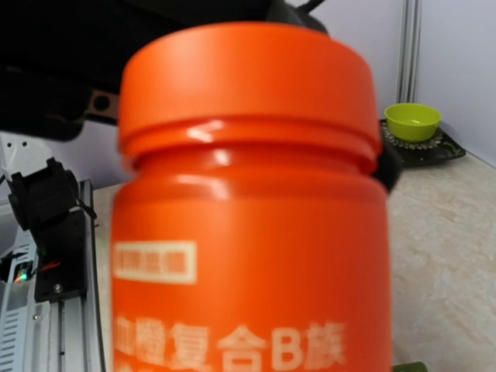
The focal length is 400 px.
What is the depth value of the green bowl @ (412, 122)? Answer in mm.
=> 784
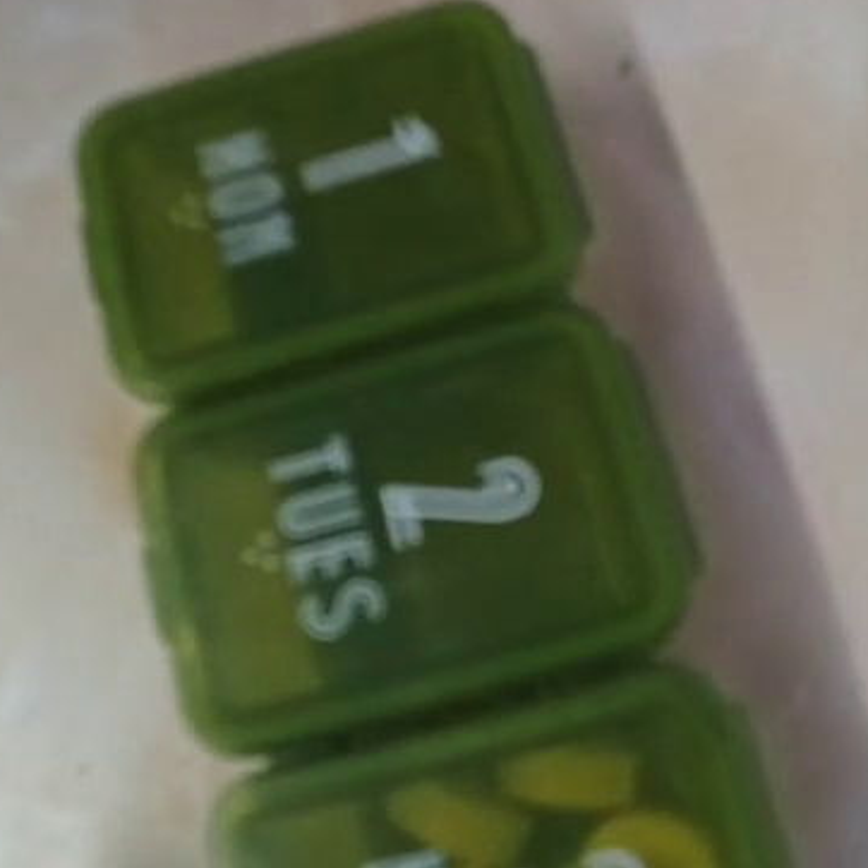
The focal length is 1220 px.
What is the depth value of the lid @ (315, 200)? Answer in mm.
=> 101
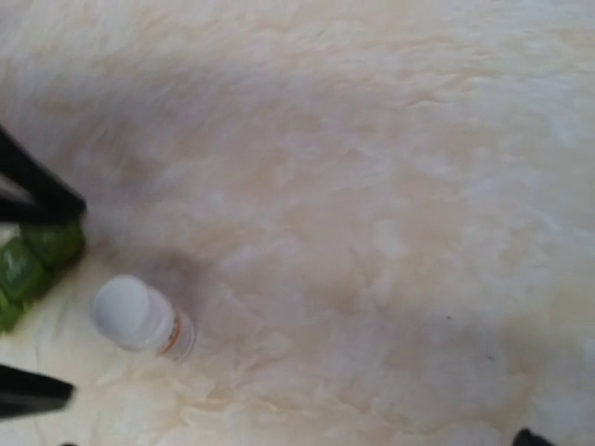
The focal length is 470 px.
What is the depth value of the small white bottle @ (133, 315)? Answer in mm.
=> 203
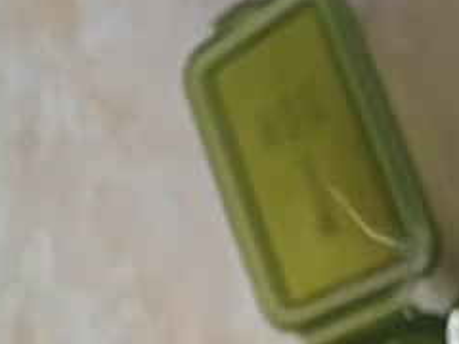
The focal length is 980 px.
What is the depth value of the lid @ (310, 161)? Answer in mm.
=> 120
